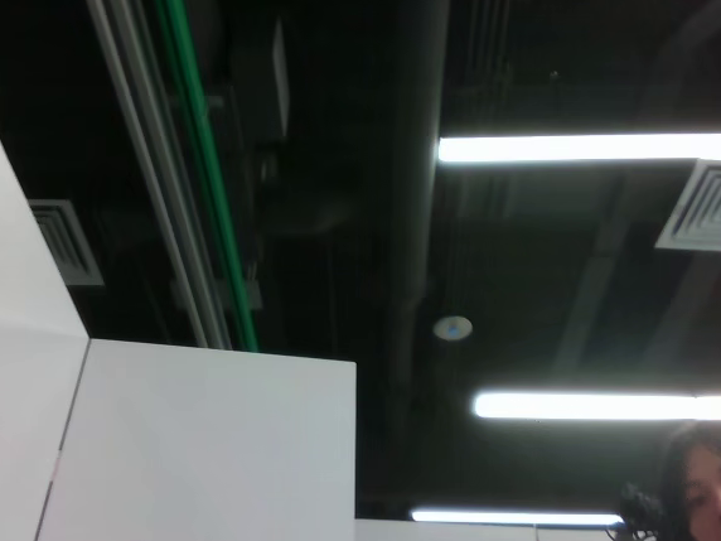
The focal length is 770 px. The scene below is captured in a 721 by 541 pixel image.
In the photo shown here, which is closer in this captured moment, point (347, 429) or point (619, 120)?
point (347, 429)

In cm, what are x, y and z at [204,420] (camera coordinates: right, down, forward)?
(-21.1, 20.4, 103.5)

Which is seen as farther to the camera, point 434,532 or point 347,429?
point 434,532

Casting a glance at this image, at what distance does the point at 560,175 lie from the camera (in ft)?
8.951

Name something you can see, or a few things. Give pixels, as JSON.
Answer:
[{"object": "square air vent", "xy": [709, 203]}, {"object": "dark open ceiling", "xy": [324, 126]}, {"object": "green pipe", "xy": [202, 151]}]

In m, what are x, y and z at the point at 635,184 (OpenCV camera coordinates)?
(0.963, -0.300, 2.743)

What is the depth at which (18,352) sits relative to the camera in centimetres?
89.6

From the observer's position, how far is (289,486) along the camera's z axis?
0.983m

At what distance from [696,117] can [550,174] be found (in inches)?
19.06

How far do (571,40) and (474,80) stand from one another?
30.1 cm

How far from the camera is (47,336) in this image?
0.983m

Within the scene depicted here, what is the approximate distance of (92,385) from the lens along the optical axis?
3.437 feet

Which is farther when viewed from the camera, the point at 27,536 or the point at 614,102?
the point at 614,102

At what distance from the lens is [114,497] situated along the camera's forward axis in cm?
93.4

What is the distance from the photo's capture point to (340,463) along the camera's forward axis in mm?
1021

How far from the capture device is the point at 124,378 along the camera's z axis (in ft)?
3.490

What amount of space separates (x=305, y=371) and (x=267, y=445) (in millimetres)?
142

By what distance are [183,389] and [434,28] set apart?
152.9cm
